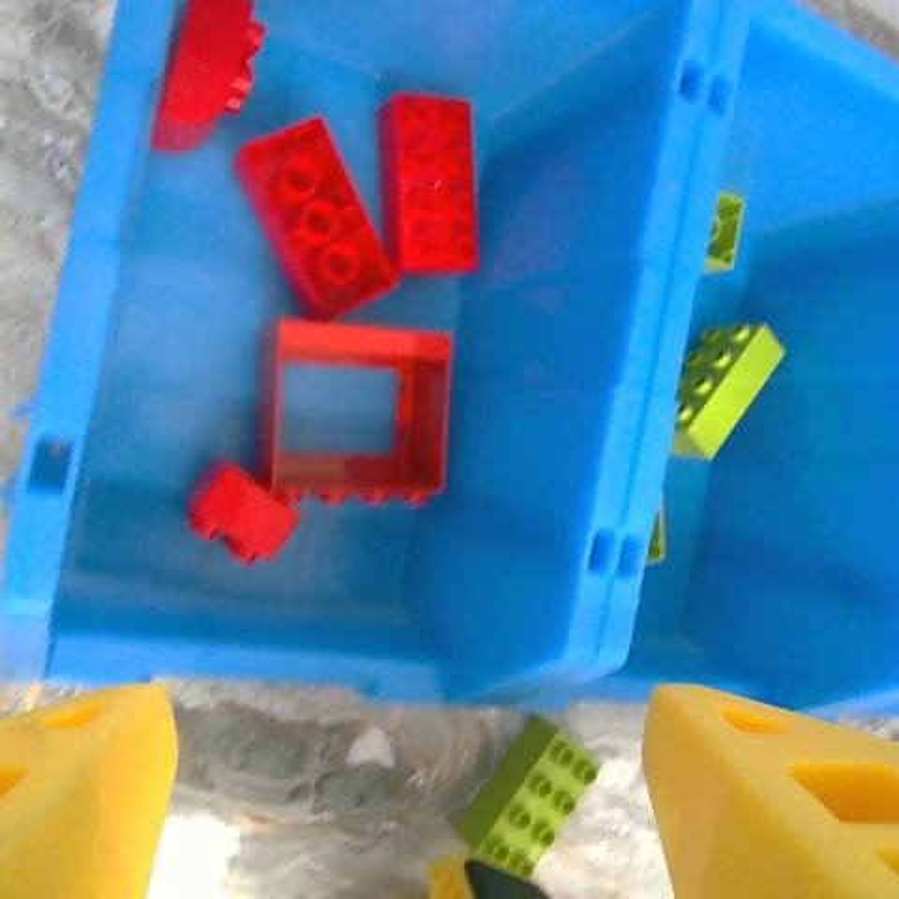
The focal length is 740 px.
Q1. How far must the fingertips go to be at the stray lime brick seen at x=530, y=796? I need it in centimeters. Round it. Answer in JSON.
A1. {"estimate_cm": 26}

